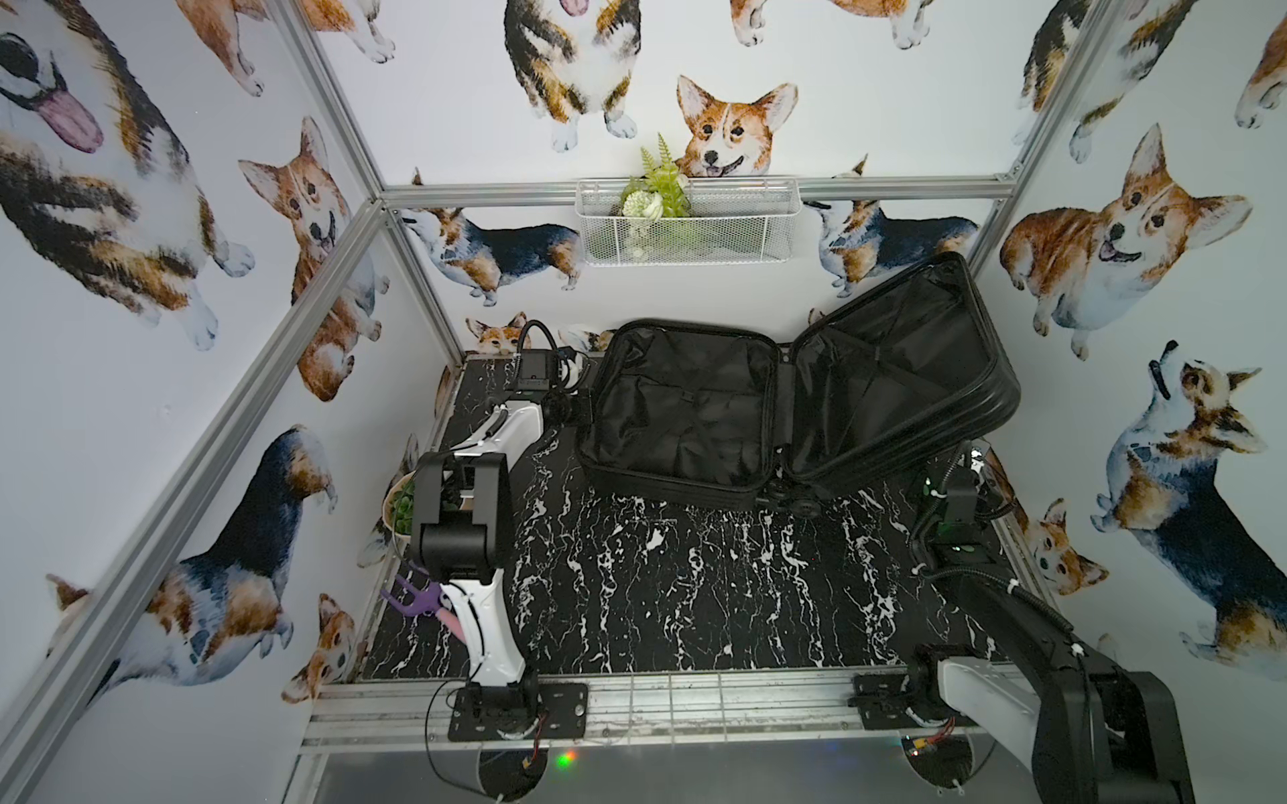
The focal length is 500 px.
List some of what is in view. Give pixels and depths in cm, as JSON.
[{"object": "white wire mesh basket", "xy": [615, 231], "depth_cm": 87.6}]
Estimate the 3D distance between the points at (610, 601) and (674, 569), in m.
0.122
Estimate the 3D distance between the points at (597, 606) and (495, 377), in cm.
61.2
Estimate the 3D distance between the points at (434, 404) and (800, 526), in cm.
86.7
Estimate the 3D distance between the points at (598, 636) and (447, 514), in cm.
40.9
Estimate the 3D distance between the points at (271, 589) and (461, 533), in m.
0.372
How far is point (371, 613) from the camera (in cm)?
90.0
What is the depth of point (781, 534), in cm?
93.7
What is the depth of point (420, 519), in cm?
53.0
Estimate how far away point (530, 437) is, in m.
0.689
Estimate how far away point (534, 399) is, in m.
0.724
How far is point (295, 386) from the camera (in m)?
0.745
